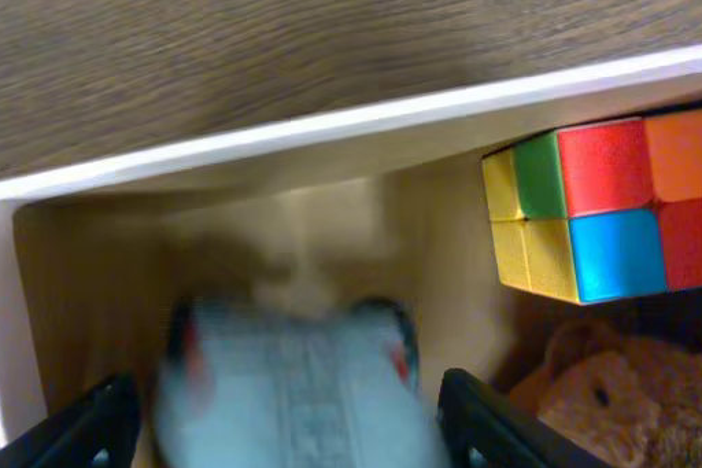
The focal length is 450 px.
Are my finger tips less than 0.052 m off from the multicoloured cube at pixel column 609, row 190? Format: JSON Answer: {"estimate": false}
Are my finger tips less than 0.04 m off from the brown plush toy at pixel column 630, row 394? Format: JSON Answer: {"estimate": false}
